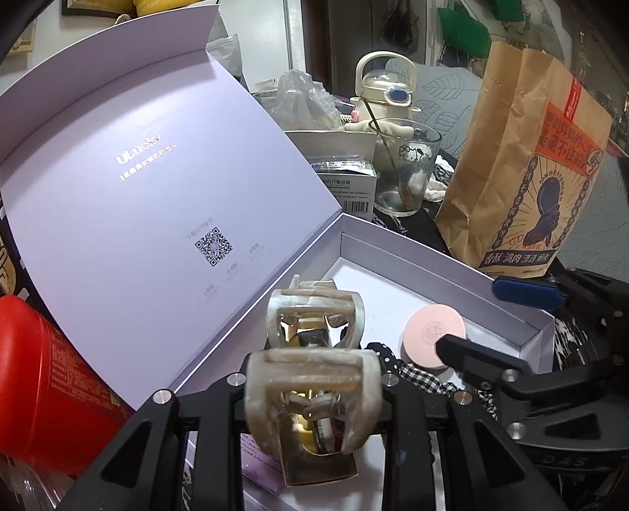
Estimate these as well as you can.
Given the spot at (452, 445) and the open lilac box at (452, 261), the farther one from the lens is the open lilac box at (452, 261).
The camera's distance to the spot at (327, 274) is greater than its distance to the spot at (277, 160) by 0.05 metres.
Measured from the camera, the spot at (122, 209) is 0.11 metres away.
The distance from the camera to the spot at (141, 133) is 0.13 metres.
